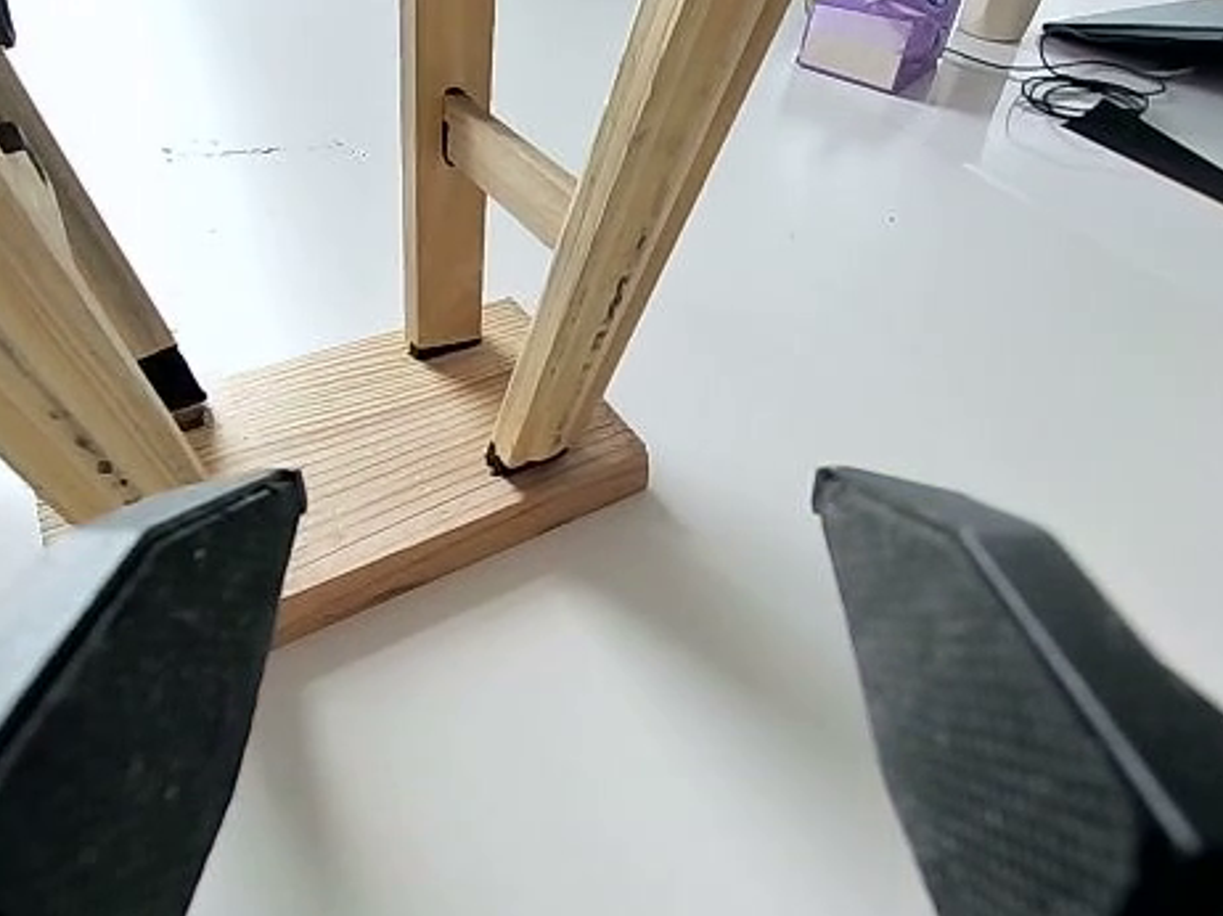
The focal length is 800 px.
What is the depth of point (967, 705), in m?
0.07
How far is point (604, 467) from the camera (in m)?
0.32
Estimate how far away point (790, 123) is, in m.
0.65
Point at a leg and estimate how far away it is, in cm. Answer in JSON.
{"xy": [448, 258], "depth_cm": 33.8}
